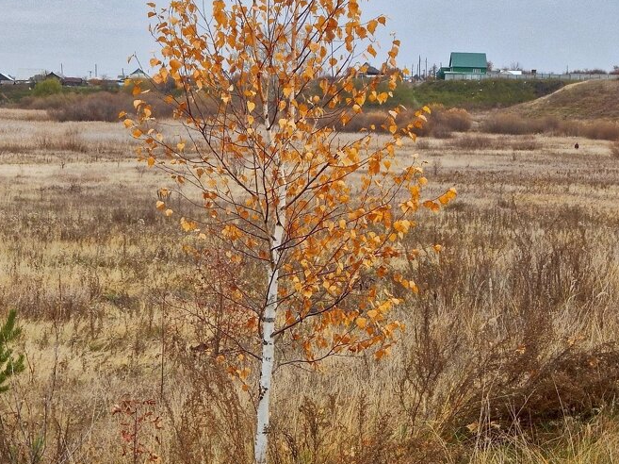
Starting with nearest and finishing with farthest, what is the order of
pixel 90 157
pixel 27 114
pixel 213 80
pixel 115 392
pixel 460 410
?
pixel 213 80
pixel 460 410
pixel 115 392
pixel 90 157
pixel 27 114

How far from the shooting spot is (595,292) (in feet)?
28.9

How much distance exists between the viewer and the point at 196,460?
417cm

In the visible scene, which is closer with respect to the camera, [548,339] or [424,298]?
[548,339]

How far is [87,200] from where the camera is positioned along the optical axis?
778 inches

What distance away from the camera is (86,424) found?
629 centimetres

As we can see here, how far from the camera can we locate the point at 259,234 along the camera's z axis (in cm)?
515

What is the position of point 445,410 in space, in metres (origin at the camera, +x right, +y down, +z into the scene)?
(0.88, 1.16, 5.25)

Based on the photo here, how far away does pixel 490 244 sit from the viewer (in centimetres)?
1322

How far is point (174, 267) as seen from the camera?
12.6 m

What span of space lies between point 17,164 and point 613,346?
27.4 metres

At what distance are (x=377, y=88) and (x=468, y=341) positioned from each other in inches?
140

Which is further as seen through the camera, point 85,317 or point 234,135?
point 85,317

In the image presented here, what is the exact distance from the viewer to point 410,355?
7050 millimetres

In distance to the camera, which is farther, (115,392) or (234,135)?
(115,392)

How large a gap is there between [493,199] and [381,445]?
17822 mm

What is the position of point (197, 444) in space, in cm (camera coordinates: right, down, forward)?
(-68, 127, 468)

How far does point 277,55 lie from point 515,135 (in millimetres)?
55790

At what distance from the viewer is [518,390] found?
5.22m

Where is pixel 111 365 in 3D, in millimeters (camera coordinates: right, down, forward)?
(-2112, 1421, 8188)

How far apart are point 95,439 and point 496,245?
351 inches

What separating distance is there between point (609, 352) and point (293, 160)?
2.93m

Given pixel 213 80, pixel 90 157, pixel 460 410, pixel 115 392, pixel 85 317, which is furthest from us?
pixel 90 157
